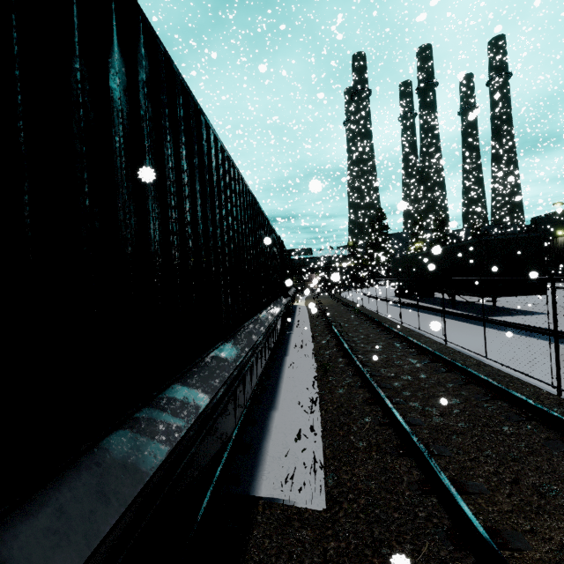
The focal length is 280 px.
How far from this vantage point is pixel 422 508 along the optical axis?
2734 mm

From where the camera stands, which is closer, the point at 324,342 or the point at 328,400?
the point at 328,400

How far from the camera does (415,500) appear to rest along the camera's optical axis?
9.30 feet

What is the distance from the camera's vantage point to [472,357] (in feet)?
25.1

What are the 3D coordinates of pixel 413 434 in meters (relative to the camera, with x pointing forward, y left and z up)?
(3.62, -1.69, -1.96)

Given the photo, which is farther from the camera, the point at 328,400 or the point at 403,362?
the point at 403,362

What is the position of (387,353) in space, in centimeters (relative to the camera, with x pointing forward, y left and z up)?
(813, -304, -207)

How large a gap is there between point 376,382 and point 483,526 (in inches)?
131

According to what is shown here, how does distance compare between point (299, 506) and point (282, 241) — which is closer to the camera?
point (299, 506)

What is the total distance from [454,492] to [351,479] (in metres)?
1.08

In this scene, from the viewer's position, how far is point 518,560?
220cm

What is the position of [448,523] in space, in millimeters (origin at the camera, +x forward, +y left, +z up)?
(2549, -1509, -2186)

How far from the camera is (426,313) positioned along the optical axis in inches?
731

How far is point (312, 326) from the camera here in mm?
13914

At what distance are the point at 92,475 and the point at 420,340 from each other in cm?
1007

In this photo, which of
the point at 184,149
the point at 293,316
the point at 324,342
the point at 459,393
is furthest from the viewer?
the point at 293,316

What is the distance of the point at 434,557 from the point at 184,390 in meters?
2.42

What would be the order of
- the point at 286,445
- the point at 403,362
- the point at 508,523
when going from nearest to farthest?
1. the point at 508,523
2. the point at 286,445
3. the point at 403,362

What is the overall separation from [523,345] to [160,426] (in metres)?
11.0

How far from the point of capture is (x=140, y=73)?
174 centimetres

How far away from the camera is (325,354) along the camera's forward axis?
8570 millimetres

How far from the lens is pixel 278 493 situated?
10.1 feet

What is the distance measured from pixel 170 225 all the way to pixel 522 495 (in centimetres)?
418
